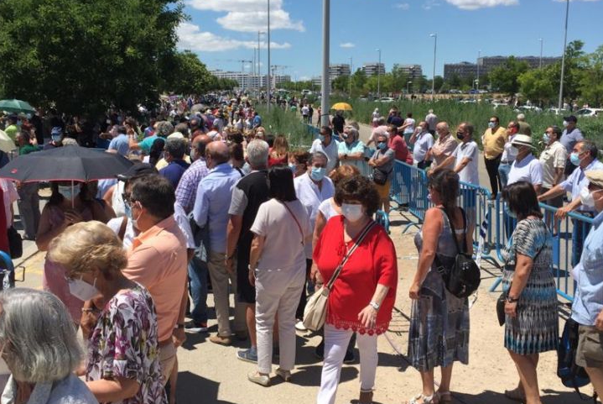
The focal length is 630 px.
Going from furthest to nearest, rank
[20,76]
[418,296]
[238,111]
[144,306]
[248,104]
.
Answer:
1. [248,104]
2. [238,111]
3. [20,76]
4. [418,296]
5. [144,306]

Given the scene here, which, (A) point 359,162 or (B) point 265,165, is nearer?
(B) point 265,165

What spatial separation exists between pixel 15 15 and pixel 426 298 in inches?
696

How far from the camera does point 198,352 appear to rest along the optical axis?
18.9ft

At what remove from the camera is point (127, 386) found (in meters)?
2.55

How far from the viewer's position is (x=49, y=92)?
1894 centimetres

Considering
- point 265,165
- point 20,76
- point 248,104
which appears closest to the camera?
point 265,165

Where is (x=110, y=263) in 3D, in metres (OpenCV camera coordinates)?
(-0.80, 0.26, 2.64)

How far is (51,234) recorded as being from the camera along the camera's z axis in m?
4.58

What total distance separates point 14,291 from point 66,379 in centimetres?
34

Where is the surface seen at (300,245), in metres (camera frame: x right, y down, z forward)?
(-0.01, 0.35, 4.98)

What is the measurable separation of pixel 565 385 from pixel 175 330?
8.89 ft

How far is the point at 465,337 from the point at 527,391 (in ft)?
1.80

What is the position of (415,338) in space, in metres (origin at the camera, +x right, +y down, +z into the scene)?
(0.82, 0.97, 4.48)

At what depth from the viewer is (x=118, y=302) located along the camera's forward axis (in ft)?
8.38

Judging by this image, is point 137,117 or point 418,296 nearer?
point 418,296

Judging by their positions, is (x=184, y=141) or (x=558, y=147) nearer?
(x=184, y=141)

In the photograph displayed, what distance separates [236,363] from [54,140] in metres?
8.55

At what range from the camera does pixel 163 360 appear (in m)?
3.59

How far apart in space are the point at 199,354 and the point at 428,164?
8.82 metres

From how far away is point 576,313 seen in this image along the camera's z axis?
164 inches

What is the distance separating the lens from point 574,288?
21.3 ft

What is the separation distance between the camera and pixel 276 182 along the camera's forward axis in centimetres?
486
